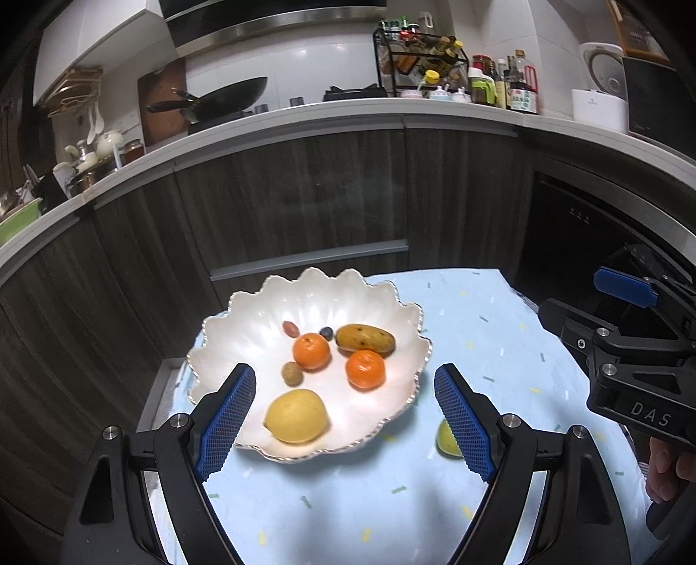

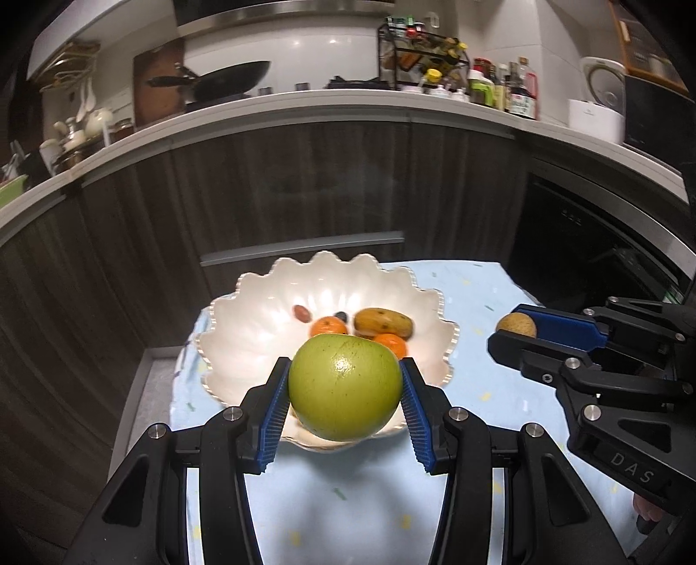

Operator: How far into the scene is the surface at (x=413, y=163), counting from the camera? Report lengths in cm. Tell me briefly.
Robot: 61 cm or so.
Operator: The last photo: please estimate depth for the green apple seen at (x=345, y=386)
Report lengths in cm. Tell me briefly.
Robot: Roughly 9 cm.
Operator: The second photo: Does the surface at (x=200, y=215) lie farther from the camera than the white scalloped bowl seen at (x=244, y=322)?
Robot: Yep
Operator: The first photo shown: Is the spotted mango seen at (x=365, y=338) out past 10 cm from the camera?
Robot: Yep
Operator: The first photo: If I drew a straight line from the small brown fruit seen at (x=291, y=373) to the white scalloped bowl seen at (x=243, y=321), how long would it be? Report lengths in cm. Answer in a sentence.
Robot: They're about 12 cm apart.
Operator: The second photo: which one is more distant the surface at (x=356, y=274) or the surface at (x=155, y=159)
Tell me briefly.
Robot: Farther: the surface at (x=155, y=159)
